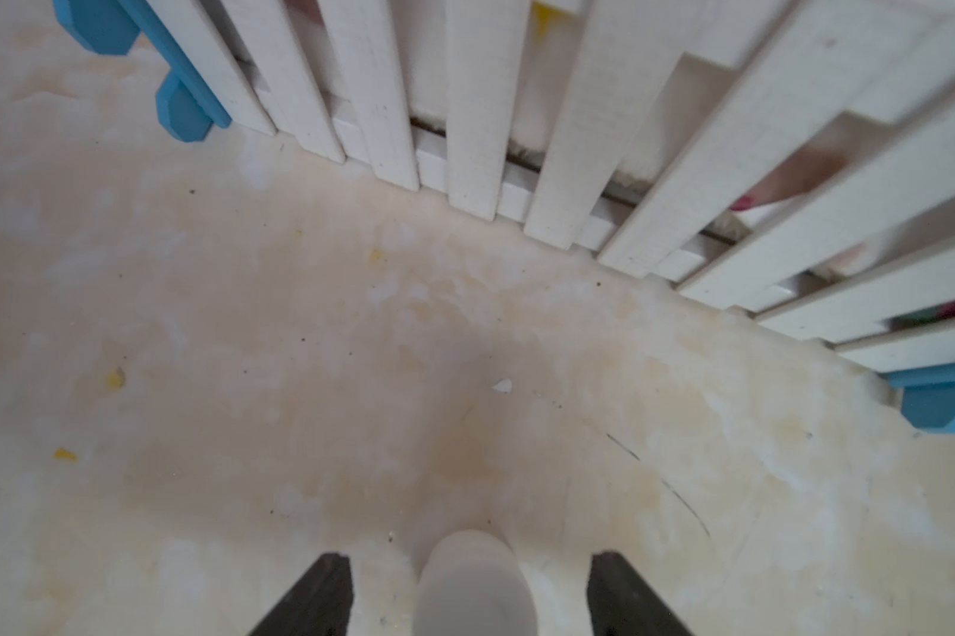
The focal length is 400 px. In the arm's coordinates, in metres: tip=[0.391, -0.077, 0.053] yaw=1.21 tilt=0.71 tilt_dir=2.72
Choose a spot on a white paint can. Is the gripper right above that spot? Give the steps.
White paint can: at (472, 622)
Where the gripper would land: (463, 562)
Error right in the picture ≈ 0.002 m
Error up in the picture ≈ -0.013 m
Picture right, in the arm's axes = (cos(yaw), sin(yaw)) = (cos(1.21), sin(1.21)) = (0.353, 0.936)
Picture up, in the arm's axes = (-sin(yaw), cos(yaw)) = (-0.936, 0.353)
Move = error right × picture right + error up × picture up = 0.002 × (0.353, 0.936) + (-0.013) × (-0.936, 0.353) = (0.013, -0.003) m
New position = tip + move = (0.391, -0.077) + (0.013, -0.003) = (0.404, -0.080) m
Length of the move = √(0.013² + (-0.003)²) = 0.013 m
Lined up (within 0.02 m)? 0.013 < 0.02, so yes
